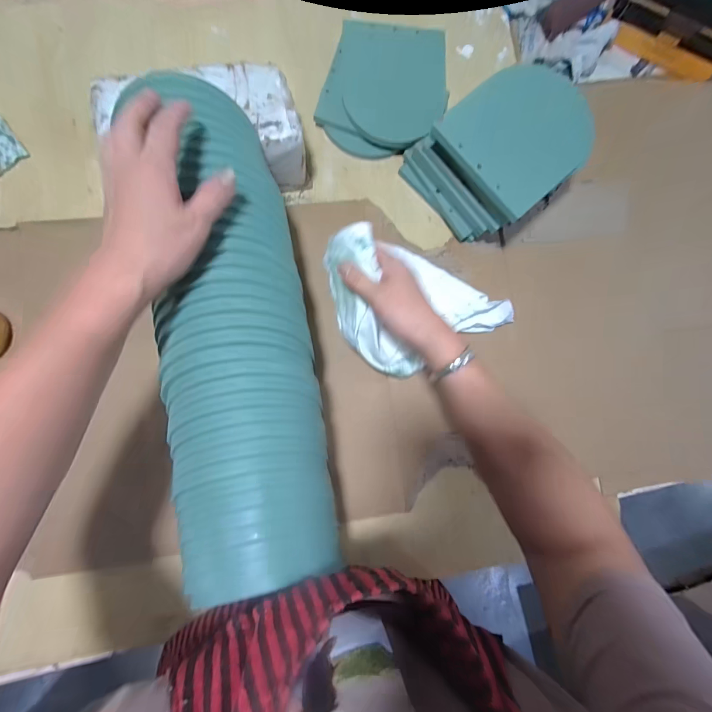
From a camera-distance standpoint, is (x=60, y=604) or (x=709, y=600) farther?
(x=709, y=600)

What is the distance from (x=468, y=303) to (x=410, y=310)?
0.546 feet

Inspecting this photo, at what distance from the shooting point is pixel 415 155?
0.46 metres

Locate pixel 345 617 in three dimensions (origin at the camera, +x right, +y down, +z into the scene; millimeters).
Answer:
(-7, 181, 233)

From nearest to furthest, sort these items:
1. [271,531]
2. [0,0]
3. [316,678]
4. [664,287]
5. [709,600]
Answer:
1. [316,678]
2. [271,531]
3. [0,0]
4. [664,287]
5. [709,600]

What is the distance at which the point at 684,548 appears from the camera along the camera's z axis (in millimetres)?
1253

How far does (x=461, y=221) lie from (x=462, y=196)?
0.03 meters

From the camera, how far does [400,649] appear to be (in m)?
0.21

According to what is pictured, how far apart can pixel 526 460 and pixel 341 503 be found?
0.803 feet

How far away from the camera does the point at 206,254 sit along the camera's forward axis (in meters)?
0.29

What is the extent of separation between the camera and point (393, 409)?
456 mm

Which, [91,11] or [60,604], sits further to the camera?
[91,11]

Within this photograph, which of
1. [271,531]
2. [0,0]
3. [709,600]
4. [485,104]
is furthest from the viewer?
[709,600]

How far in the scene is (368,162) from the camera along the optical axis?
1.604 ft

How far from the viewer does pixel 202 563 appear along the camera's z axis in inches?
11.02

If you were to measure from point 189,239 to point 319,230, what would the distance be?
0.810 feet

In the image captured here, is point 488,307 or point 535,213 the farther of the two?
point 535,213

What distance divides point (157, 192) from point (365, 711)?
1.126 ft

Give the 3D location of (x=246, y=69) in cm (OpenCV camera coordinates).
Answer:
(-12.2, -32.1, 37.9)

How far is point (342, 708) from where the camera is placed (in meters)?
0.18

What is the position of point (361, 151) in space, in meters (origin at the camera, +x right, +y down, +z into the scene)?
(0.008, -0.296, 0.487)

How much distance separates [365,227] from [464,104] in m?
0.19

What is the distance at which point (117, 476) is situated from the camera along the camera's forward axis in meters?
0.41
